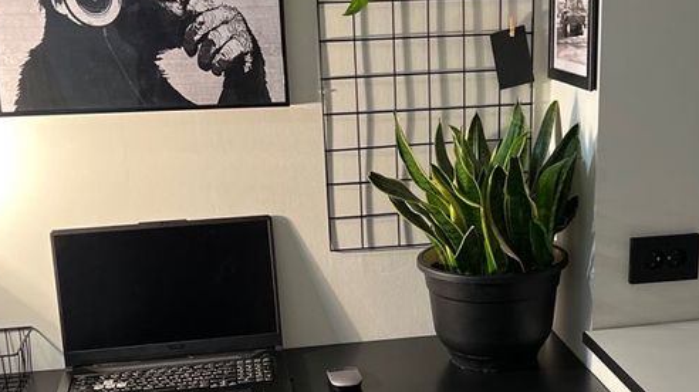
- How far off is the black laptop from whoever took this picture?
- ~2.55 metres.
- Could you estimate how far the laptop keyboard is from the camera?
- ~2.46 metres.
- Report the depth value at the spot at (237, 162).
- ~2.56 metres.
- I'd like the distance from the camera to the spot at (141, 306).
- ~2.54 metres.
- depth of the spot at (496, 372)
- ~2.48 metres.
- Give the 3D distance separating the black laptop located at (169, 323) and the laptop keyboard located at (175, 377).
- ~0.12 metres.
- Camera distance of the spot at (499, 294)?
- ~2.37 metres.
